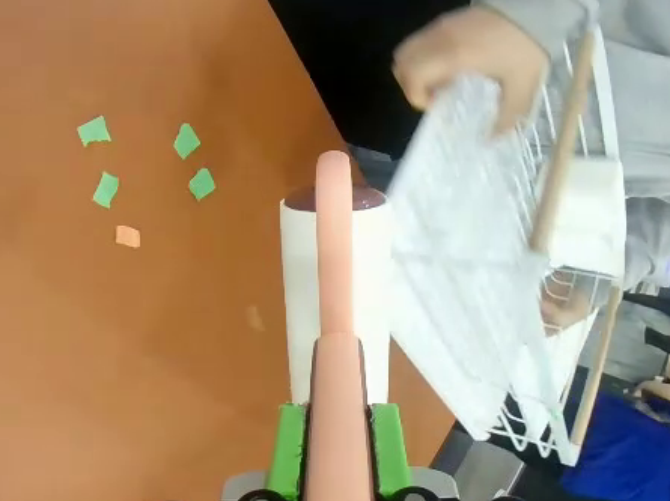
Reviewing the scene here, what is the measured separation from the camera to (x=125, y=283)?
1.467 ft

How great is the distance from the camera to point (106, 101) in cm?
40.0

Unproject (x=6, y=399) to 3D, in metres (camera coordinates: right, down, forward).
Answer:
(-0.267, 0.117, 0.376)

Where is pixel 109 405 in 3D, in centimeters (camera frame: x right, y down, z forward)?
(-20.6, 13.8, 45.3)

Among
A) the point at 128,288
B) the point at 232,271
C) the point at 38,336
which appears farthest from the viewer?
the point at 232,271

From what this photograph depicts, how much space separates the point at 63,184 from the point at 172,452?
0.970ft

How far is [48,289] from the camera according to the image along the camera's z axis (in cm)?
39.4

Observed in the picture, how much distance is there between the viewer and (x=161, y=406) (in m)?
0.501

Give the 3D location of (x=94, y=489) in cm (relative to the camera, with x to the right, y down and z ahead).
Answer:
(-23.2, 22.6, 45.3)

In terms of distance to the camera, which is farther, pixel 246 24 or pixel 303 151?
pixel 303 151

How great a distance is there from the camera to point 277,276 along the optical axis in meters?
0.586

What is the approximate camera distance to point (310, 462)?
0.114 m

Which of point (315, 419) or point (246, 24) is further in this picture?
point (246, 24)

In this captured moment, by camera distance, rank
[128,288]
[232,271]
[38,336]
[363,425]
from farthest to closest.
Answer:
[232,271], [128,288], [38,336], [363,425]

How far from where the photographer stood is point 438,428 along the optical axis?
983 mm

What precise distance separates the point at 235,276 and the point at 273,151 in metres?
0.132

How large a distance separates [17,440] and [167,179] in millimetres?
262

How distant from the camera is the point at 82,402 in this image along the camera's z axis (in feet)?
1.416

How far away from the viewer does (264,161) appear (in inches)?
21.21

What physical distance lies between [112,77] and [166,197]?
0.117 meters

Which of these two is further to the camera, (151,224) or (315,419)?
(151,224)

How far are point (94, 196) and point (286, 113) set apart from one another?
220mm

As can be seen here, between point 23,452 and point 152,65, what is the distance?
1.136ft
